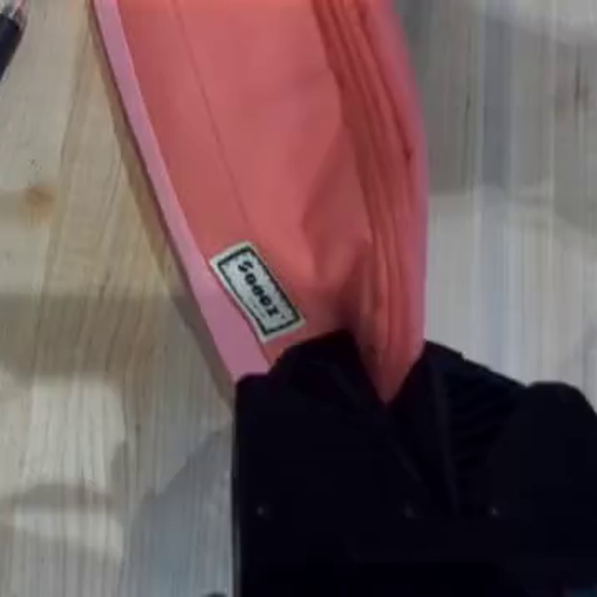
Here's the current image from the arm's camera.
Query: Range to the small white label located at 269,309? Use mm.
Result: I'd say 200 mm.
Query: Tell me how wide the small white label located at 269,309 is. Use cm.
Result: Something like 1.5 cm.
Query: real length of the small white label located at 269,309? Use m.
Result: It's 0.033 m long.
